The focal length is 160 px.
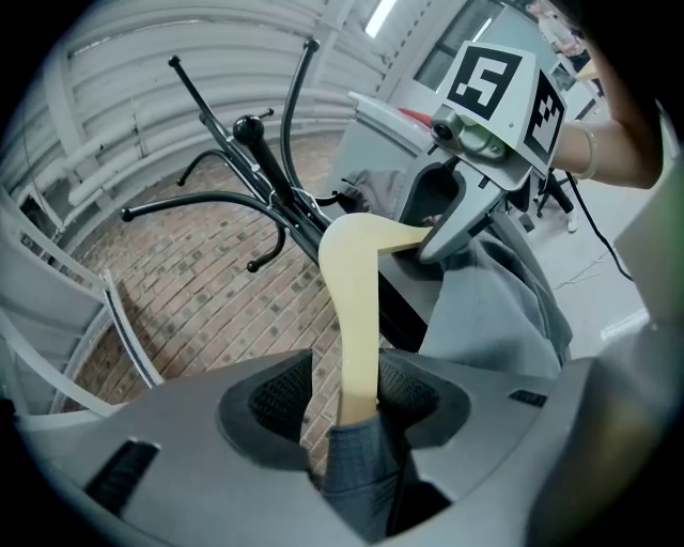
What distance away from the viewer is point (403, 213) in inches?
6.44

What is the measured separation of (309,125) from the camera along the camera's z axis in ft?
4.29

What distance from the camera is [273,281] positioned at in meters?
0.63

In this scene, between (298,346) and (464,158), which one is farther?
(298,346)

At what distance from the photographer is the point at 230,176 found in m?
0.78

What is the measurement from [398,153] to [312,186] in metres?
0.81

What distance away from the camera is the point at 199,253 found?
1.794ft

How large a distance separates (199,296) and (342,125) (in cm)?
241.5

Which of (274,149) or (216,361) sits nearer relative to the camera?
(216,361)

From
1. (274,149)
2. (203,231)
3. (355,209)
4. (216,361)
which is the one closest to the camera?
(355,209)

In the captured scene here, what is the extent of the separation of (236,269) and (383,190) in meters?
0.63

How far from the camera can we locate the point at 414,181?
5.84 inches

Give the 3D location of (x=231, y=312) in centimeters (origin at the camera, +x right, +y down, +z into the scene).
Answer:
(-41.8, 15.0, 51.9)

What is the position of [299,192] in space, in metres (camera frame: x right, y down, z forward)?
(-0.057, -0.102, 0.191)

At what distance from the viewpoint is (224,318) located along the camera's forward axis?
50.0cm

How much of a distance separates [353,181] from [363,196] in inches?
1.40

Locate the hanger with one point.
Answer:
(359, 310)

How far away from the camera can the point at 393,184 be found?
0.673 feet
